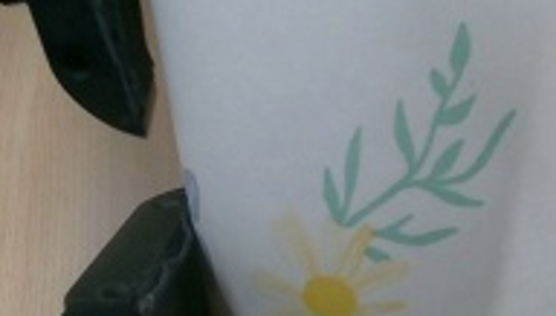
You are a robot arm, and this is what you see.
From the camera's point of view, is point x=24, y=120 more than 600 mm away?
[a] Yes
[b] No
[b] No
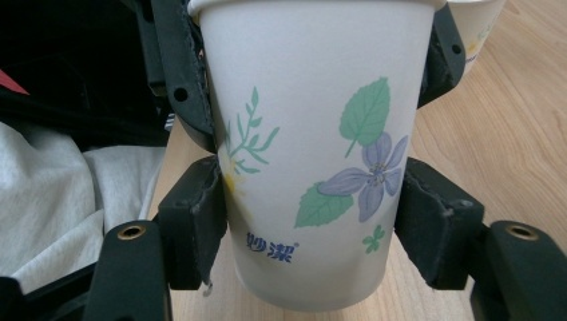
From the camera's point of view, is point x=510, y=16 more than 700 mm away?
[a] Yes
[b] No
[b] No
